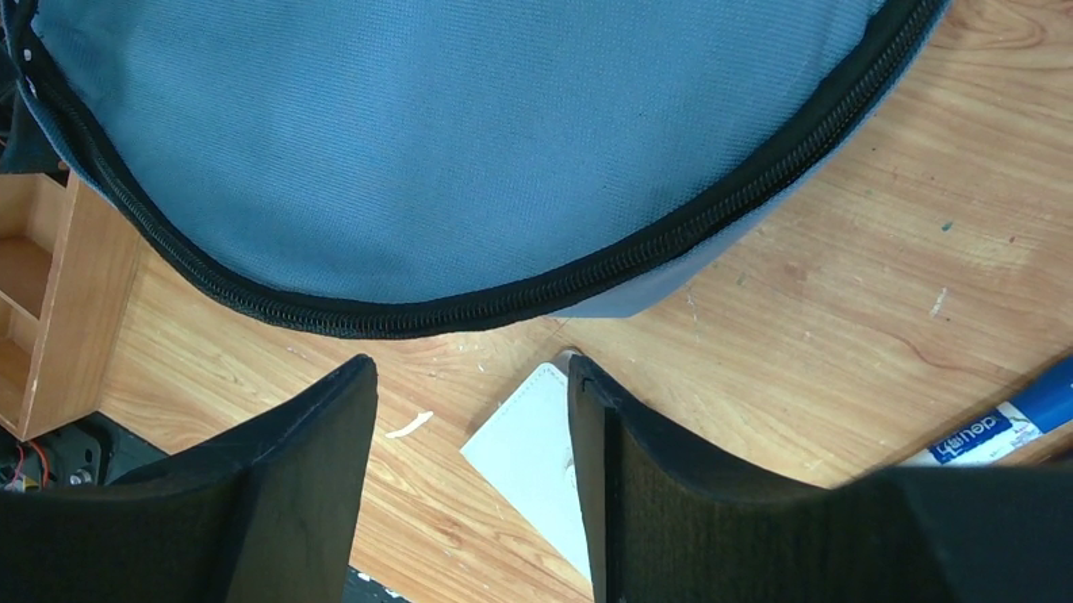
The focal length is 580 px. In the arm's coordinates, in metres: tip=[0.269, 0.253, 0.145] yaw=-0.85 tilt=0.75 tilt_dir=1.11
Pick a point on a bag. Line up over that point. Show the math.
Bag: pixel (421, 154)
Where the gripper would land: (574, 290)
Offset right in the picture ~ -0.025 m
Offset up in the picture ~ 0.055 m
Picture right, in the arm's axes = (cos(yaw), sin(yaw)) = (cos(-0.85), sin(-0.85)) = (0.660, -0.751)
Picture up, in the arm's axes = (-sin(yaw), cos(yaw)) = (0.751, 0.660)
Move = offset right * picture right + offset up * picture up = -0.025 * (0.660, -0.751) + 0.055 * (0.751, 0.660) = (0.025, 0.055) m
New position = tip + move = (0.269, 0.253) + (0.025, 0.055) = (0.294, 0.308) m
Distance to move = sqrt(0.025**2 + 0.055**2) = 0.060 m
Lined up to begin with (within 0.02 m)? 0.060 >= 0.02, so no
